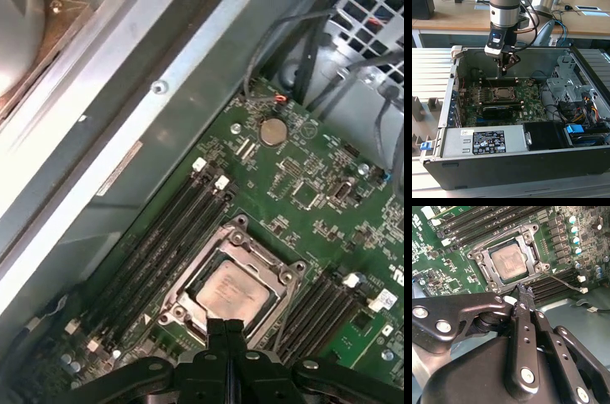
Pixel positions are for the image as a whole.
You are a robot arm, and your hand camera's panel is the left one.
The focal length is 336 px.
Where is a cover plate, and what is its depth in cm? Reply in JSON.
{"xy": [262, 257], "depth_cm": 24.5}
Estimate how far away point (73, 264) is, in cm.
20.4
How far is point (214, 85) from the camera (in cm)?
19.4
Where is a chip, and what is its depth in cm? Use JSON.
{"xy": [231, 291], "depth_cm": 24.3}
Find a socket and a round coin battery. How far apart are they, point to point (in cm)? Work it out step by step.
Socket: at (189, 285), depth: about 24.8 cm
Round coin battery: at (273, 130), depth: about 24.6 cm
Offset in the image plane: about 13.0 cm
Depth offset = 24.8 - 24.6 = 0.2 cm
Distance = sqrt(offset in the image plane^2 + depth offset^2) = sqrt(13.0^2 + 0.2^2) = 13.0 cm
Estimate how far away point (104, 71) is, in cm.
27.9
